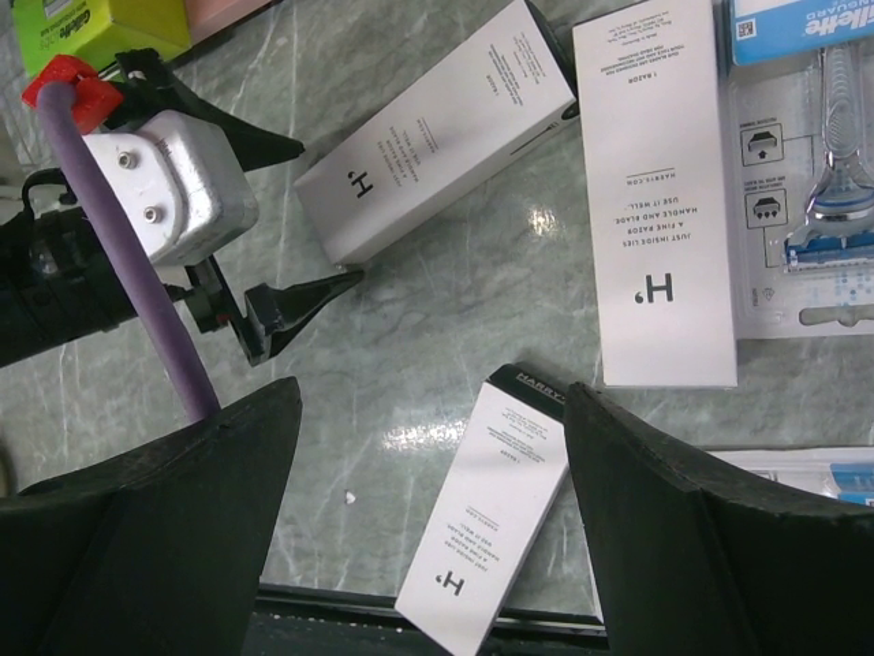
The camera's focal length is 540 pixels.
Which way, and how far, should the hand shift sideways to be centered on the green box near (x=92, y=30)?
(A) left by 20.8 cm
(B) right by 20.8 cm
(A) left by 20.8 cm
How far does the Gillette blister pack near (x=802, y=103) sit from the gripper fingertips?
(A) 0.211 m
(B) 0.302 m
(A) 0.211 m
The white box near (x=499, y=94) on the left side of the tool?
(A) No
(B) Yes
(A) No
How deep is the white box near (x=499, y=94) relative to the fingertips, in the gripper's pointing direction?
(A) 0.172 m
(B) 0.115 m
(A) 0.172 m
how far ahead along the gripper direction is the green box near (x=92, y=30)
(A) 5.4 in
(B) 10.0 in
(B) 10.0 in
